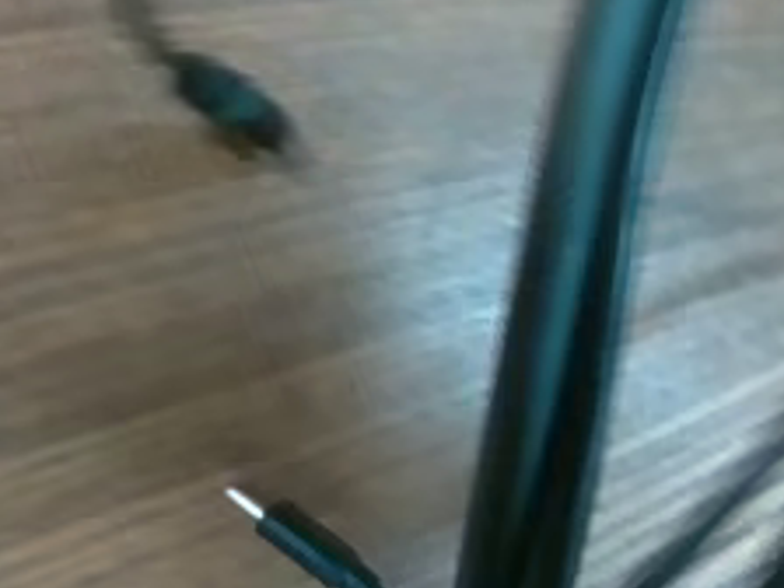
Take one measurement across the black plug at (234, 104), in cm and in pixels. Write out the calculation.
Physical span ≈ 2.5 cm
Edges: (175, 55), (288, 149)
Apparent span = sqrt((288 - 175)^2 + (149 - 55)^2) = 147 px
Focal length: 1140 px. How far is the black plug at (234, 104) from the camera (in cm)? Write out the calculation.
Depth = focal length * physical span / apparent span = 1140 * 2.5 / 147 = 19.4 cm
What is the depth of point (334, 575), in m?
0.195
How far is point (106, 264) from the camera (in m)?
0.182
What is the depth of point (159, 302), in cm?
18.6
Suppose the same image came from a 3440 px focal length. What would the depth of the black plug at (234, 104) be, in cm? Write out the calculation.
Depth = focal length * physical span / apparent span = 3440 * 2.5 / 147 = 58.5 cm
